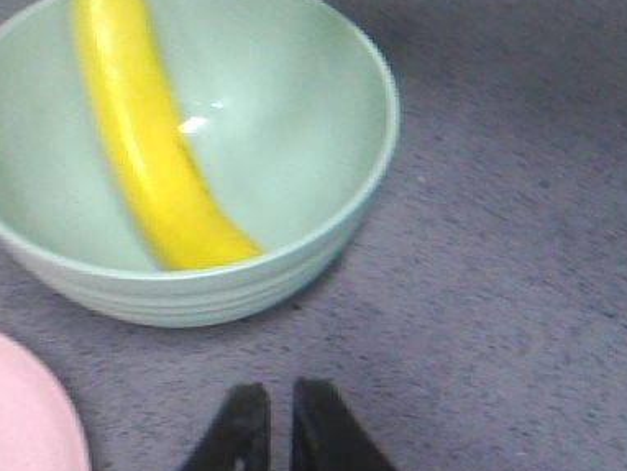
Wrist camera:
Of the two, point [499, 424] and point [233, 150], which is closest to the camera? Point [499, 424]
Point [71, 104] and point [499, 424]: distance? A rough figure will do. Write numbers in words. Twenty-six centimetres
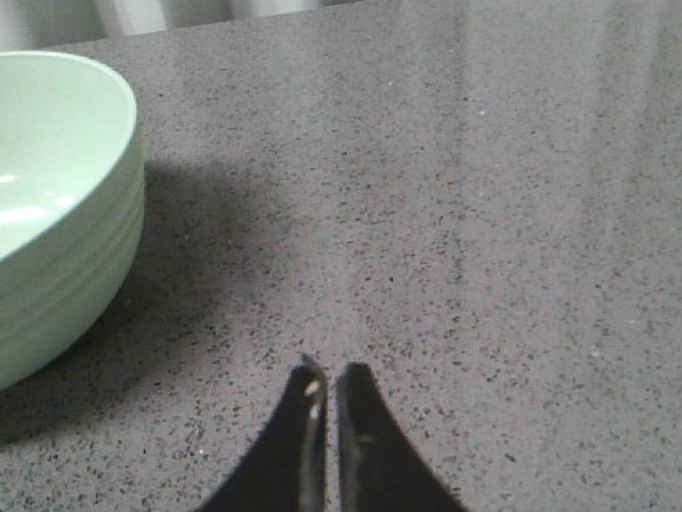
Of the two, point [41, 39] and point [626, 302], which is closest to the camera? Point [626, 302]
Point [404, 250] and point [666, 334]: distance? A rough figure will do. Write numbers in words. Twelve centimetres
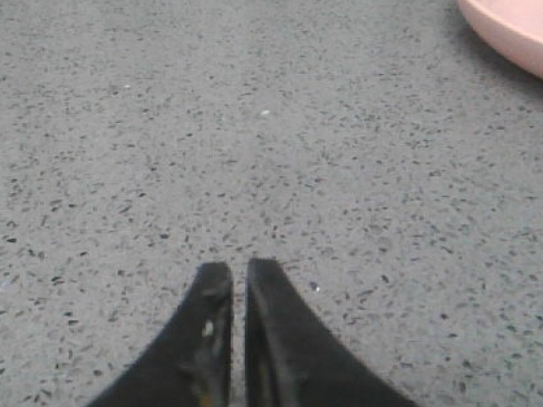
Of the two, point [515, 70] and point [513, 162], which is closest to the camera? Point [513, 162]
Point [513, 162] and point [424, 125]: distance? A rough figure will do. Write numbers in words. Four centimetres
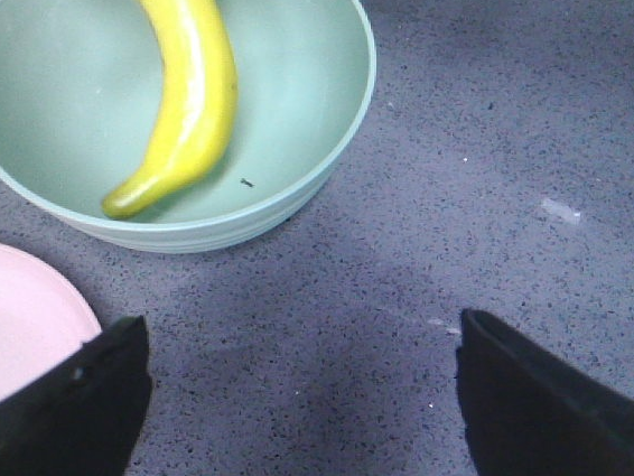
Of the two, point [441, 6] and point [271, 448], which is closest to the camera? Point [271, 448]
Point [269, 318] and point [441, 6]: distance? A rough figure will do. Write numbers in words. Twenty-eight centimetres
